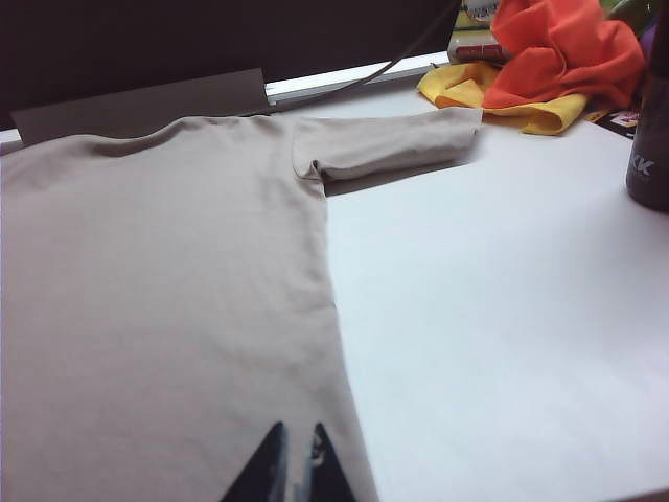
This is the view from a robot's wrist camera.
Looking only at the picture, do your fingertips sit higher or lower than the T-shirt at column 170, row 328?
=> lower
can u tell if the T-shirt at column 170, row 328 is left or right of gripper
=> left
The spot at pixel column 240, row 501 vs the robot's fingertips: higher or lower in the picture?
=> lower
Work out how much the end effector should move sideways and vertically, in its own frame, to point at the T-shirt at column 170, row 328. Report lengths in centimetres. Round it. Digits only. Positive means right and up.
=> -12, -15
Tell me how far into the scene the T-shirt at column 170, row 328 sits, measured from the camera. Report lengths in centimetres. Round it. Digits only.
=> 35
